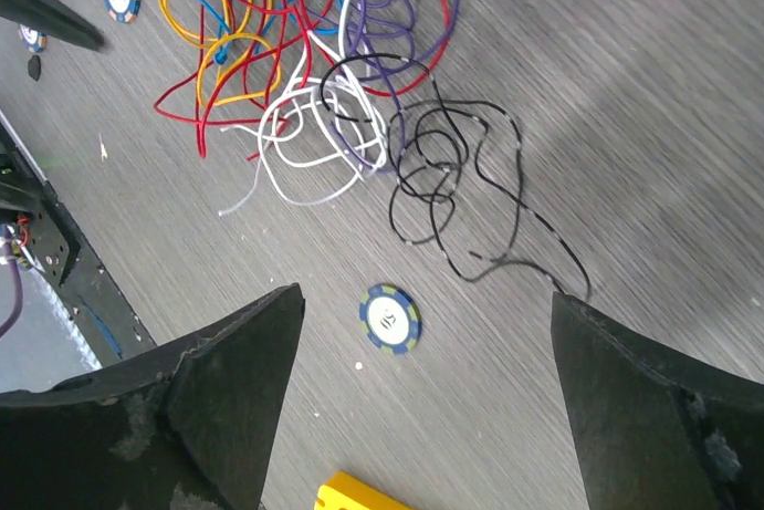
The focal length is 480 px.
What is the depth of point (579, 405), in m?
0.120
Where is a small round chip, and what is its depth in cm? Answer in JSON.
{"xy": [35, 47], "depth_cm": 38.4}
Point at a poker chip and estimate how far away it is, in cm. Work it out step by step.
Pixel: (390, 318)
Edge pixels: (365, 294), (415, 344)
Apparent size = √((415 − 365)² + (344 − 294)²) = 71 px
Real size ≈ 3.9 cm
Depth = focal length × real size / apparent size = 480 × 3.9 / 71 = 26.4 cm
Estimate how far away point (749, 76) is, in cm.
15.7
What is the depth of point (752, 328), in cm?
17.5
